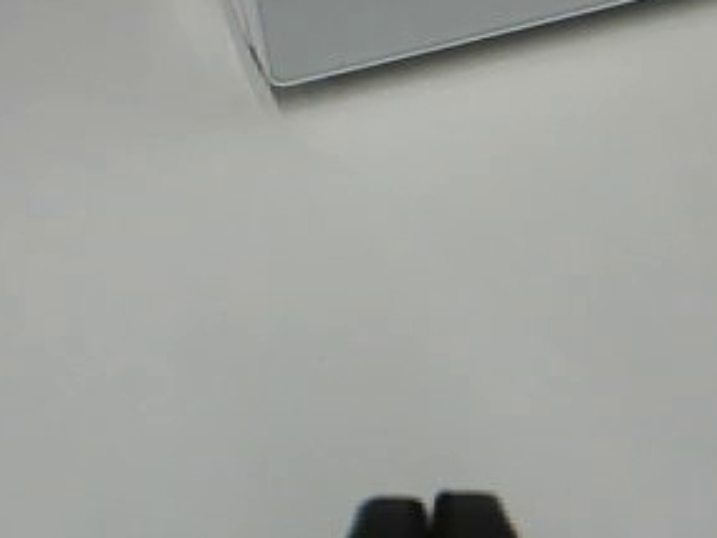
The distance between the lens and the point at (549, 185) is 20 in.
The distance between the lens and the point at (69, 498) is 17 in.
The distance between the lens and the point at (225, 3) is 23 in.
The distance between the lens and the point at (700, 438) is 16 in.
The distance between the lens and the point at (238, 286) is 19 in.
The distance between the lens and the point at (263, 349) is 18 in.
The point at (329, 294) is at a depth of 19 in.
